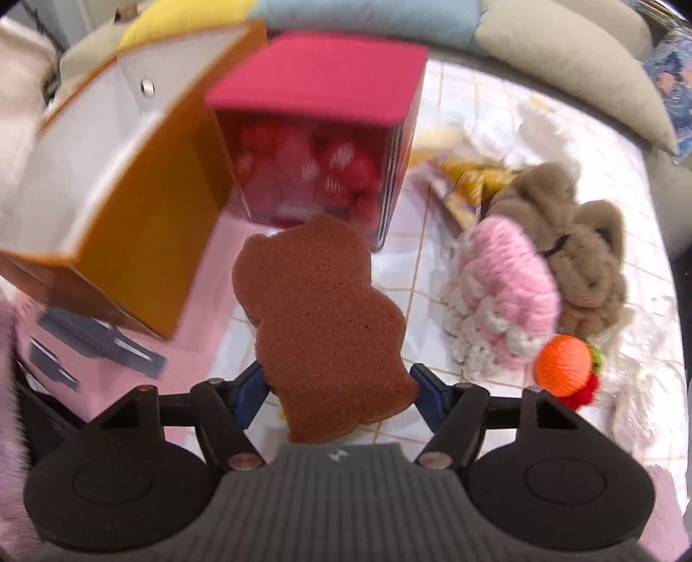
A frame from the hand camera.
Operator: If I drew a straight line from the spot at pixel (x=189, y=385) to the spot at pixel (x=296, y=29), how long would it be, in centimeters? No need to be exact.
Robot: Around 58 centimeters
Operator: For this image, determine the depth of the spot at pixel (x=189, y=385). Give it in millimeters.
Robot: Around 199 millimeters
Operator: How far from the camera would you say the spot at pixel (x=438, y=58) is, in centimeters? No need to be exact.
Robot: Around 41 centimeters
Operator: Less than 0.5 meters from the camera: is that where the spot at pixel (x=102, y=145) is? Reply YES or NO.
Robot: YES
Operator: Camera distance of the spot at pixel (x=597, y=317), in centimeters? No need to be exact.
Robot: Around 17 centimeters
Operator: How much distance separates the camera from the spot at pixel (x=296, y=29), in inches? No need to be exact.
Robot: Around 17 inches
